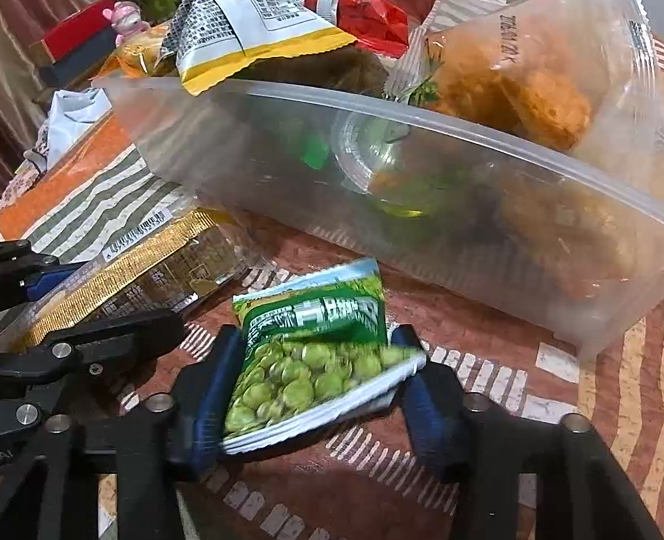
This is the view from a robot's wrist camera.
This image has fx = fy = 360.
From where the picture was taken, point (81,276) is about 11 centimeters away.
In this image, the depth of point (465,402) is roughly 8 centimeters.
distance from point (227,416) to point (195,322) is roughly 5 centimeters
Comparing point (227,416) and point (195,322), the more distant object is point (195,322).
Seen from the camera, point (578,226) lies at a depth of 7 centimeters.
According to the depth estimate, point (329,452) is 10 centimeters from the camera.
